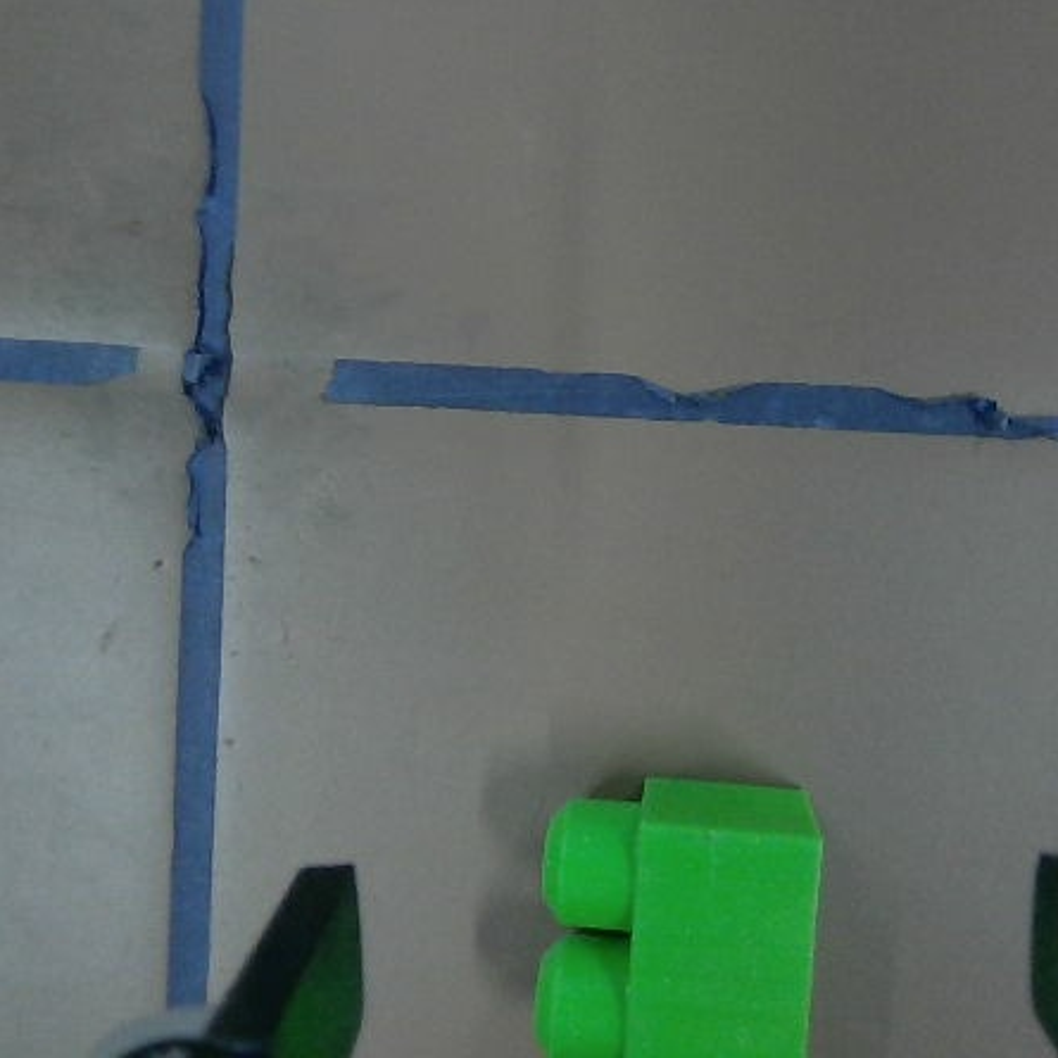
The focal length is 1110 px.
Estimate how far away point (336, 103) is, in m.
0.254
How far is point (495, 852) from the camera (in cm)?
26.4
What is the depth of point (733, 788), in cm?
25.5
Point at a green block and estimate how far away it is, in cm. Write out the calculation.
Pixel: (695, 878)
Edges: (558, 915), (814, 926)
Size in pixels = √((814 - 558)² + (926 - 915)²) = 256 px
Real size ≈ 5.4 cm
Distance from the camera = focal length × real size / size in pixels = 1110 × 5.4 / 256 = 23.4 cm
